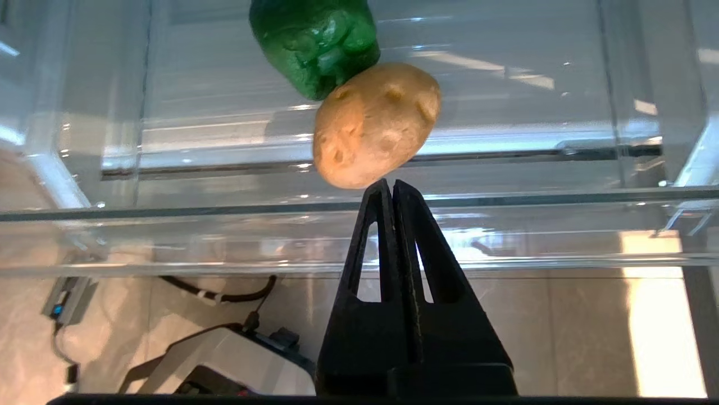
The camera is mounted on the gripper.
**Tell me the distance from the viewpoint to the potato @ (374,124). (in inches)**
It's about 8.7in away.

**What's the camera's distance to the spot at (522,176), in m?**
Looks like 0.322m.

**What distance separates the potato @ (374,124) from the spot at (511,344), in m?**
Close to 0.953m.

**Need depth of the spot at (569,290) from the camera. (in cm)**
97.6cm.

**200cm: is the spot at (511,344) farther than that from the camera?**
nope

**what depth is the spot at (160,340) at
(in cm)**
It's 118.2cm away.

